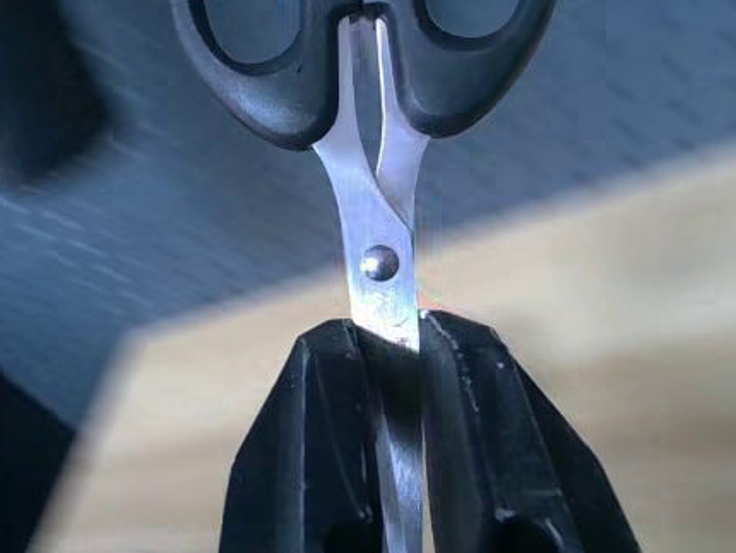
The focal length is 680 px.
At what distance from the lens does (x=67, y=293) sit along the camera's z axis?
47.2cm

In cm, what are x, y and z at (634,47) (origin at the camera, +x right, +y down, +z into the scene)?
(11.5, -9.9, 29.7)

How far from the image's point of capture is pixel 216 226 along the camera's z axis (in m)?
0.40

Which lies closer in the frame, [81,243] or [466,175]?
[466,175]

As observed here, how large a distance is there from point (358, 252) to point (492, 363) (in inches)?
1.05

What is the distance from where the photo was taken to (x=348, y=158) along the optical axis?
101 millimetres

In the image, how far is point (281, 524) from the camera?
6.4cm

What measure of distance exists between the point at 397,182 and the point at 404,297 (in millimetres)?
17

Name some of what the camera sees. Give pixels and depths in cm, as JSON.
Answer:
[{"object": "scissors", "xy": [367, 21], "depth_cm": 10.1}]

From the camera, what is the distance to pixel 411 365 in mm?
98

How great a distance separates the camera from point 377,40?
0.10 m

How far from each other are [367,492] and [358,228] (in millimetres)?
43

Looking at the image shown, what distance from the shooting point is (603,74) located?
307 millimetres

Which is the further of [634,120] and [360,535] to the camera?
[634,120]

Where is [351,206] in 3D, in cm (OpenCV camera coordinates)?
(-0.2, -1.0, 10.0)

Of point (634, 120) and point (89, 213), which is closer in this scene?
point (634, 120)

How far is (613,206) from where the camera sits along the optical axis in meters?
0.35
